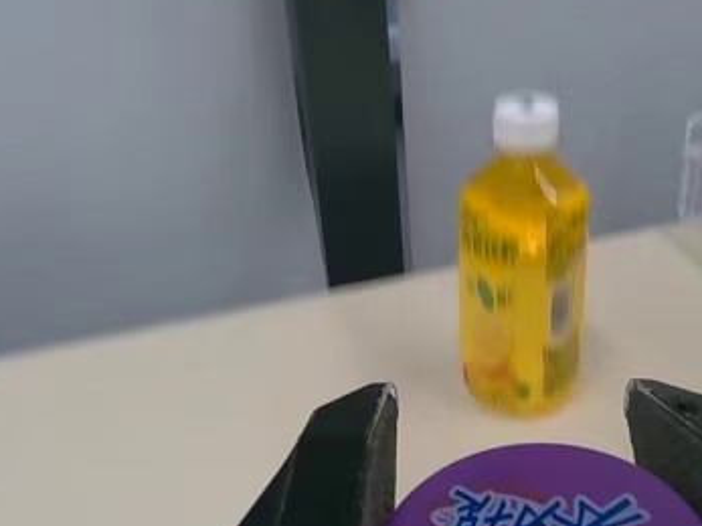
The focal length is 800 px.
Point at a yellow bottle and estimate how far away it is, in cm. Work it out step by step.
Location: (527, 203)
Edge pixels: (523, 94), (523, 413)
Size in the image = 413 − 94 = 319 px
Actual size ≈ 15.7 cm
Distance = focal length × actual size / size in the image = 800 × 15.7 / 319 = 39.4 cm
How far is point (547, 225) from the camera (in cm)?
36.0
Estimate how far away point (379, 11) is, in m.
0.58
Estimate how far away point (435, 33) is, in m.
0.62
